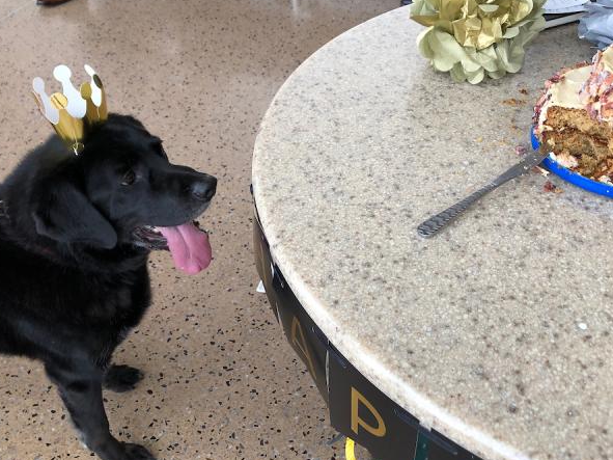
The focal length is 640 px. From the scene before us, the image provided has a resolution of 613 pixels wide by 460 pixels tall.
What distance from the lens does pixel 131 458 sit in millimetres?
1385

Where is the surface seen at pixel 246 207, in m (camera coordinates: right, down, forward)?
(-0.19, -0.07, 2.03)

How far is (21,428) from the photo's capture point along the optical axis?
59.6 inches

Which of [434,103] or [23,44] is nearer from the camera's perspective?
[434,103]

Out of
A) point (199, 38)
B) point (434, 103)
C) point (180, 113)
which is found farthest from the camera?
point (199, 38)

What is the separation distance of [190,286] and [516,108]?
108cm

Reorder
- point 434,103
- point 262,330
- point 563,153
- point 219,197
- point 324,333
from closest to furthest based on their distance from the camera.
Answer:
point 324,333
point 563,153
point 434,103
point 262,330
point 219,197

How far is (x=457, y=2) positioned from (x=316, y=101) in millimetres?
282

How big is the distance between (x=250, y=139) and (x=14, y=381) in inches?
43.7

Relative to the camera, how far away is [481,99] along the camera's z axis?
1083 millimetres

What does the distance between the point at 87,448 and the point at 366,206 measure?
930 mm

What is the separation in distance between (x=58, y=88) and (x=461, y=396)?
7.67 ft

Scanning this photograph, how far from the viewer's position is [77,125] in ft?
3.47

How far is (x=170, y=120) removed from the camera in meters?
2.41

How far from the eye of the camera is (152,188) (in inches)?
44.9

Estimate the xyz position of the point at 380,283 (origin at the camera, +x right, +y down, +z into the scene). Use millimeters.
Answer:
(90, 66, 775)

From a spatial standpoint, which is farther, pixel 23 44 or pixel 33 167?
pixel 23 44

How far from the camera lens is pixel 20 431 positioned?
1.51m

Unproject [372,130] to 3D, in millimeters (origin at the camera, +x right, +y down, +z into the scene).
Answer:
(107, -160, 1020)

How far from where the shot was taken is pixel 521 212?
2.83 ft

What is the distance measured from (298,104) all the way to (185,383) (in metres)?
0.82

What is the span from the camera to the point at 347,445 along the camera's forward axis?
1.08 metres

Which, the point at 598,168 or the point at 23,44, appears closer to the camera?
the point at 598,168
